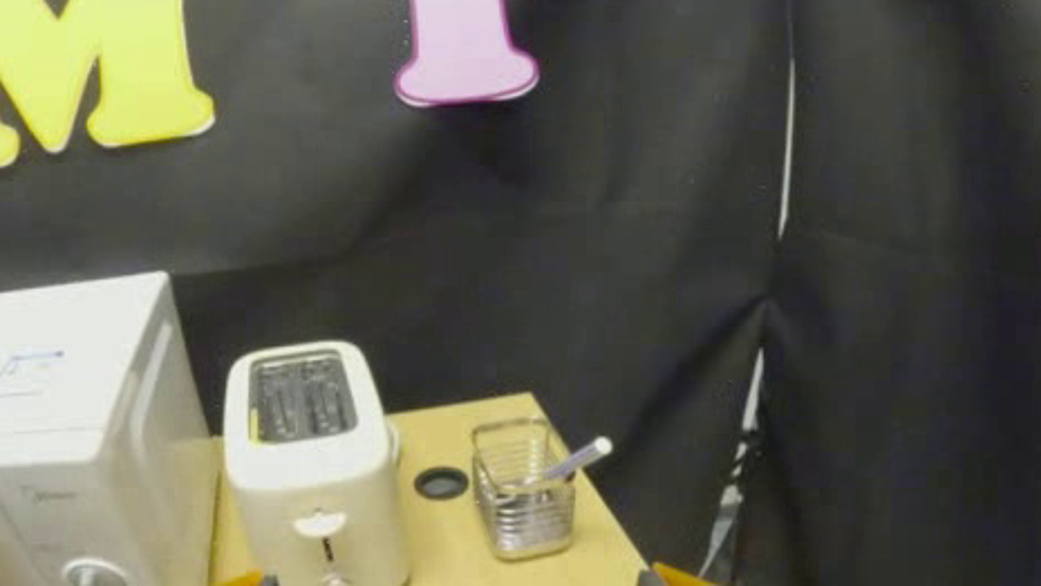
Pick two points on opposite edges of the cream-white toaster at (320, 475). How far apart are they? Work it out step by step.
Physical size ≈ 12.3 cm
Edges: (226, 480), (396, 471)
Size in pixels = sqrt((396 - 226)^2 + (480 - 471)^2) = 170 px
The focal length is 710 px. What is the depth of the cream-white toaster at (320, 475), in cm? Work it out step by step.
Distance = focal length * physical size / size in pixels = 710 * 12.3 / 170 = 51.4 cm
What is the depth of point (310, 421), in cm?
54.7
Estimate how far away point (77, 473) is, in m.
0.367
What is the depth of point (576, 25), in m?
0.801
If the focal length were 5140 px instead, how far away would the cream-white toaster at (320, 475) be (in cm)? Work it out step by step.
Distance = focal length * physical size / size in pixels = 5140 * 12.3 / 170 = 371.9 cm
